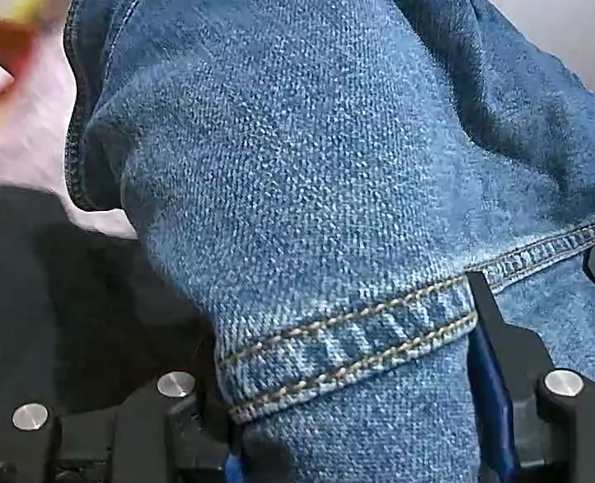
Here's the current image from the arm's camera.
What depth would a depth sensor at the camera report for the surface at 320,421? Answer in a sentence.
The image puts the surface at 320,421 at a depth of 83 millimetres.
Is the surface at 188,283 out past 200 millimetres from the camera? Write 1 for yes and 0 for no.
0
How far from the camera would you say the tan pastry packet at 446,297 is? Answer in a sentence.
I'd need a view that shows the tan pastry packet, and this one doesn't.
